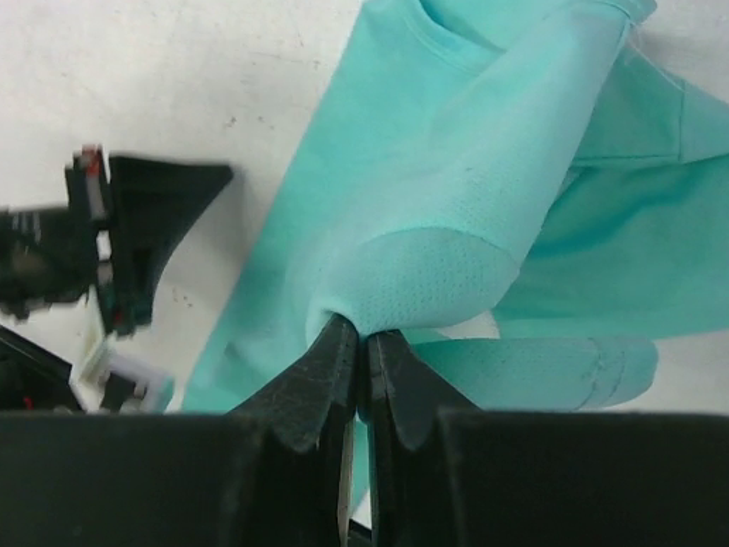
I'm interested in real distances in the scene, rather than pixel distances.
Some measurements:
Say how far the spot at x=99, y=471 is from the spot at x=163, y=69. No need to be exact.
0.43 m.
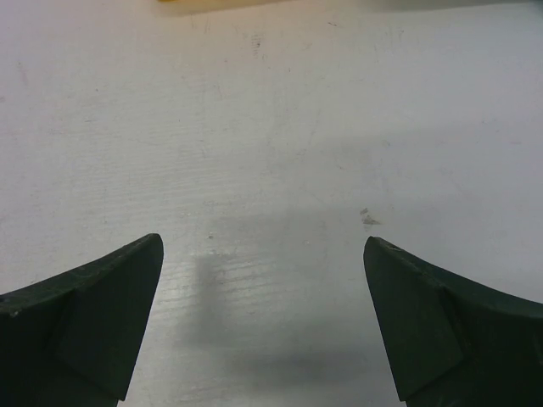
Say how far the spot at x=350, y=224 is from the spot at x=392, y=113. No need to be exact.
0.08 m.
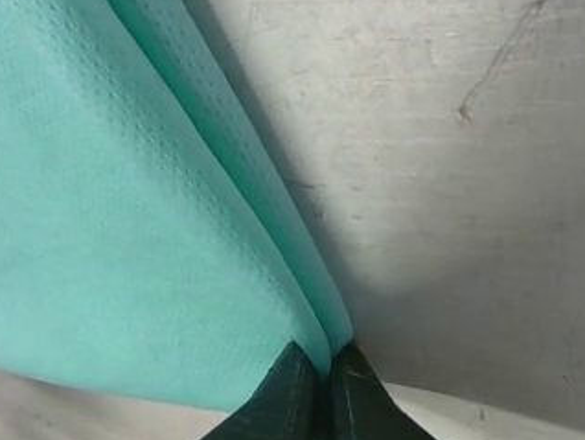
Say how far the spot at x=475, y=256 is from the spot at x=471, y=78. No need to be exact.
0.03 m.
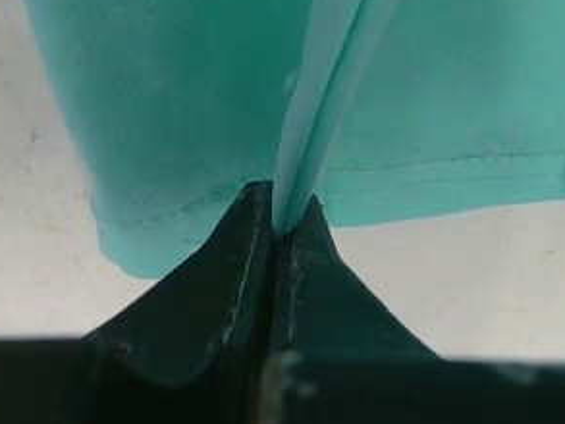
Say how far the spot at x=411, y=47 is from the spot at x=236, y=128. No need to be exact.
0.04 m.
